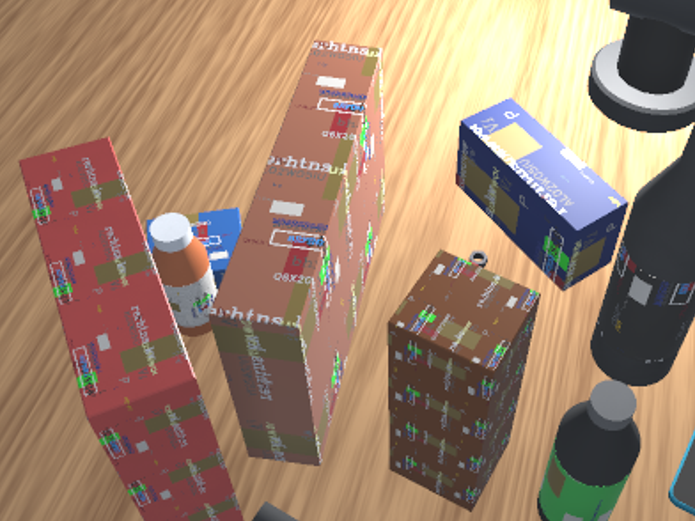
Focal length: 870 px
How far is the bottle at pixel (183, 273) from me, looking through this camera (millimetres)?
727

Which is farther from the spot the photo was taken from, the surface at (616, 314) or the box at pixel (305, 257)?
surface at (616, 314)

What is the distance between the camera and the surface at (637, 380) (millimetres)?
728

